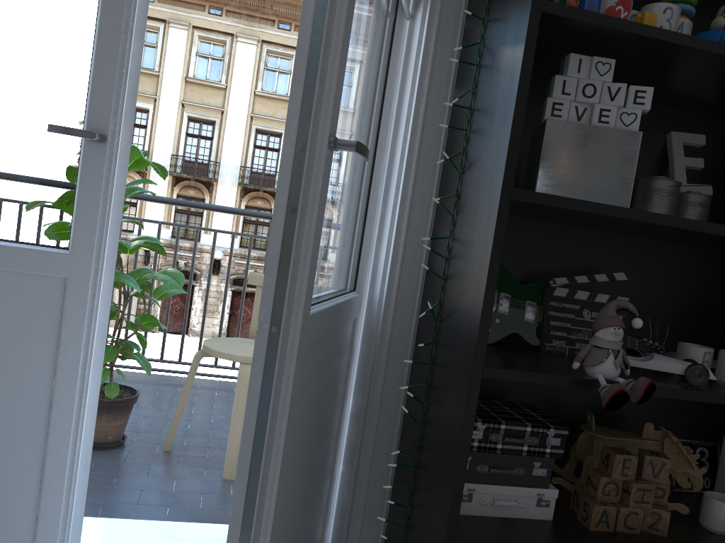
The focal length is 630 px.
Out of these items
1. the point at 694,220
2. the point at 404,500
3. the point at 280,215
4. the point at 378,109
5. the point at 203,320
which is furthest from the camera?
the point at 203,320

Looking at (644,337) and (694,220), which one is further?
(644,337)

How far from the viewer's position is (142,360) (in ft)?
7.78

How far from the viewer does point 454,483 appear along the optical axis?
106 cm

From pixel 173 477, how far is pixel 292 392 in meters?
1.48

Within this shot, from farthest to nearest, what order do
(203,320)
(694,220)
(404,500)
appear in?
(203,320) → (404,500) → (694,220)

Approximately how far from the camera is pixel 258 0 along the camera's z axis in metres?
22.4

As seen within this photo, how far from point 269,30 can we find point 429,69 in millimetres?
23378

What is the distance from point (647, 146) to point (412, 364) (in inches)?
28.9

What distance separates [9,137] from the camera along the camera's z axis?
1.37 metres

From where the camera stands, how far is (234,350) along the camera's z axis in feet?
7.87

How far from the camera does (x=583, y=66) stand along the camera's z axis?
111 cm

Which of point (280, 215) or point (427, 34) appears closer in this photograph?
point (280, 215)

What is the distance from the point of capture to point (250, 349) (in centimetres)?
246

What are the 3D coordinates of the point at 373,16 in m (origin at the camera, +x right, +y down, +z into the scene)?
(0.02, -0.49, 1.18)

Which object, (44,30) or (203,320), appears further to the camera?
(203,320)

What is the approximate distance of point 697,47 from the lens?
1.07m

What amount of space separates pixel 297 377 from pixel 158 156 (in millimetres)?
23104

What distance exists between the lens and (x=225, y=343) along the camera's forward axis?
8.23 ft

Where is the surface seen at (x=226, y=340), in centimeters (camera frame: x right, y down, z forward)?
(-56, 26, 257)

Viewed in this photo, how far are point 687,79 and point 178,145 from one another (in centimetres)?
2302

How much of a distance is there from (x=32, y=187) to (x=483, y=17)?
3.36ft

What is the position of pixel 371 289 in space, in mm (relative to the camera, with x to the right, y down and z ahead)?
(21, 31, 1488)
